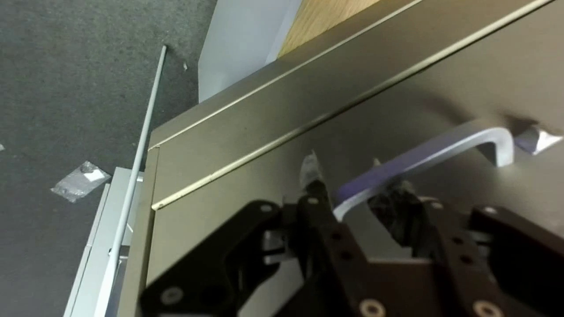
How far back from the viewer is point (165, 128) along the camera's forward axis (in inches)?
13.26

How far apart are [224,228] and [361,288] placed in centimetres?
5.0

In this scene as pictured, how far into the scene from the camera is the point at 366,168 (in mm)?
196

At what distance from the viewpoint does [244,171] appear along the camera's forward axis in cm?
24.2

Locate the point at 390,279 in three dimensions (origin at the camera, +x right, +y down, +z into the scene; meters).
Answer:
(0.028, 0.032, 0.085)

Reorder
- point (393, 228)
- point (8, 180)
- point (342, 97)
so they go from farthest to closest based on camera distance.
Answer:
point (8, 180) → point (342, 97) → point (393, 228)

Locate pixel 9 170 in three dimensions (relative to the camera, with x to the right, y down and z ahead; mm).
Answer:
(-1092, 50, 1287)

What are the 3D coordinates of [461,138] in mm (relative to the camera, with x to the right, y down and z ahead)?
(77, -8, 140)

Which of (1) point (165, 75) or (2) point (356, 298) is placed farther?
(1) point (165, 75)

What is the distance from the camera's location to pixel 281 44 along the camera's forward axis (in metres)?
0.335

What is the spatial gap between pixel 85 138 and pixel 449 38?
1.359 m

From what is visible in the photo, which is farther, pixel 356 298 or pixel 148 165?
pixel 148 165

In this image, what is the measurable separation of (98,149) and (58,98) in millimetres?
233

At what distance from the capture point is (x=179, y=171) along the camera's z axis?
272 millimetres

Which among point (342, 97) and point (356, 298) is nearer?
point (356, 298)

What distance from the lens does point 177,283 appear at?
0.271 feet

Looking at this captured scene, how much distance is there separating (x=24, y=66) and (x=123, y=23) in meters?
0.370

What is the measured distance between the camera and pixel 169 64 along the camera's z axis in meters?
1.158

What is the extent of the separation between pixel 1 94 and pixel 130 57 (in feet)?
1.523

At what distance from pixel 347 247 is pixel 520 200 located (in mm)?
105

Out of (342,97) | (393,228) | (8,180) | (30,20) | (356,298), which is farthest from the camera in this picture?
(8,180)

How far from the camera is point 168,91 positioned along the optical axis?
121.4 cm

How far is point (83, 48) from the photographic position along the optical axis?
107.9 cm
